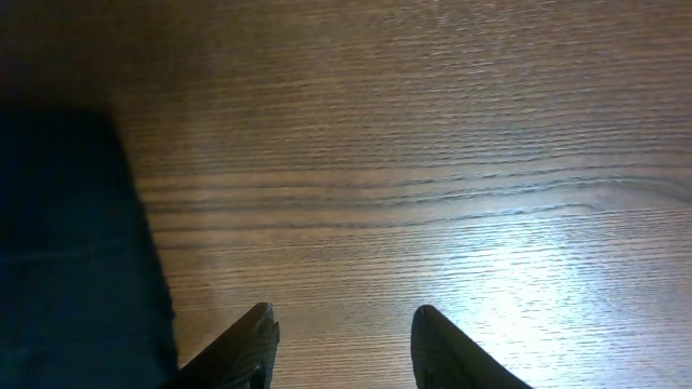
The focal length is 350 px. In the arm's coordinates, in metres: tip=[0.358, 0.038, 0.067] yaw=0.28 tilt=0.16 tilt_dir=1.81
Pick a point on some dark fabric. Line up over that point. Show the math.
Dark fabric: at (88, 313)
Spot straight below the gripper: (342, 224)
Offset right in the picture ≈ -0.134 m
Offset up in the picture ≈ -0.052 m
Picture right, in the arm's axes = (cos(yaw), sin(yaw)) = (cos(0.28), sin(0.28)) = (0.961, 0.276)
Picture up, in the arm's axes = (-sin(yaw), cos(yaw)) = (-0.276, 0.961)
Move = offset right × picture right + offset up × picture up = -0.134 × (0.961, 0.276) + (-0.052) × (-0.276, 0.961) = (-0.114, -0.087) m
Goal = tip + move = (0.358, 0.038) + (-0.114, -0.087) = (0.244, -0.049) m
Length of the move = √((-0.114)² + (-0.087)²) = 0.143 m
Lined up to begin with (within 0.02 m)? 0.143 ≥ 0.02, so no
